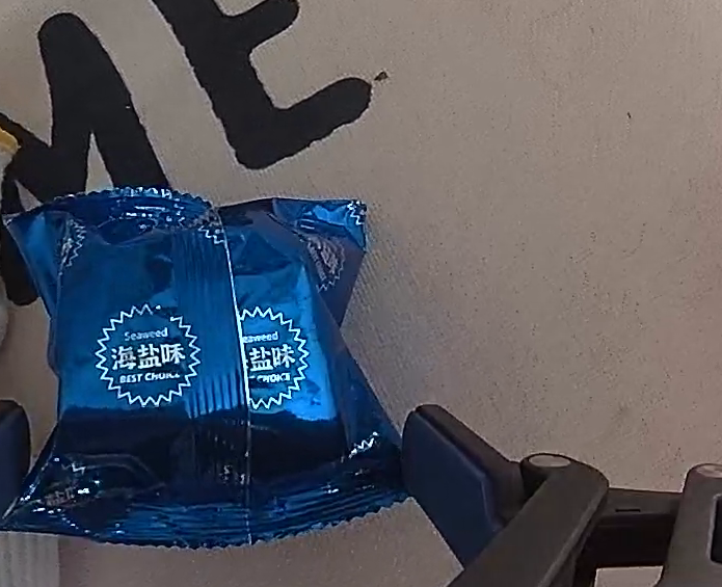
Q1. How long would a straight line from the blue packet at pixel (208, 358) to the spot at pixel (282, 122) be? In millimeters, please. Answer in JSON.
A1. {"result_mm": 106}

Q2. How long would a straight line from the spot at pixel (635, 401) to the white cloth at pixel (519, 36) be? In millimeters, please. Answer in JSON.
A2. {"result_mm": 99}

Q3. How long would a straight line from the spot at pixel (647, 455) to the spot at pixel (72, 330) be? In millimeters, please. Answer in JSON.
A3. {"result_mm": 134}

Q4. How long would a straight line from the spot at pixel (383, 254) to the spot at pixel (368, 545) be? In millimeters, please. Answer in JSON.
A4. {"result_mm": 74}

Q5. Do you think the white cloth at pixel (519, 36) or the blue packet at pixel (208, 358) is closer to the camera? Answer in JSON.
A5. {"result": "blue packet"}

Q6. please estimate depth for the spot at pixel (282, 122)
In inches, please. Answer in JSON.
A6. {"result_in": 8.3}

